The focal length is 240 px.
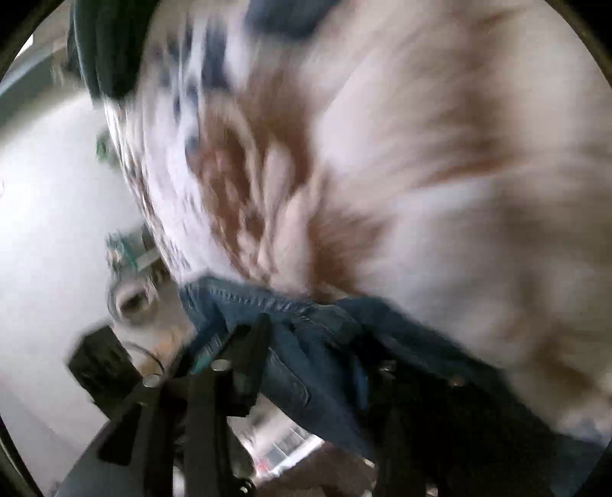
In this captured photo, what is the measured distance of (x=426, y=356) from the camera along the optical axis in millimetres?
87

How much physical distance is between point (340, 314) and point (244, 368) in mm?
59

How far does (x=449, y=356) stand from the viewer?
8.3 centimetres

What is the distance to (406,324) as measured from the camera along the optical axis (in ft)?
0.314

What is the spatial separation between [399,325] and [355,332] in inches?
0.86

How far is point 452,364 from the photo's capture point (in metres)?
0.081

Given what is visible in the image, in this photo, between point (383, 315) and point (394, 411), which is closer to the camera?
point (394, 411)

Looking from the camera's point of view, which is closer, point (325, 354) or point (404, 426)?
point (404, 426)

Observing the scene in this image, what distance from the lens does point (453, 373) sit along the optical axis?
78mm

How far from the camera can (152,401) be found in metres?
0.053

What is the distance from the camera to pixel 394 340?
97 mm

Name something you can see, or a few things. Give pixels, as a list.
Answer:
- pale floor [50, 229]
- jeans [237, 293]

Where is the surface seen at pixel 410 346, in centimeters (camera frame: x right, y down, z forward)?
(4.7, 3.9, 9.2)

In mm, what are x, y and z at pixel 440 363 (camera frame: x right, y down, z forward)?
(59, 45, 83)

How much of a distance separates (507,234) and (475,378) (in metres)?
0.063

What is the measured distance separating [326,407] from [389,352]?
0.172ft

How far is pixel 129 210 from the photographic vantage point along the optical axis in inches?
49.72

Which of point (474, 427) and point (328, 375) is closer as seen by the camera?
point (474, 427)
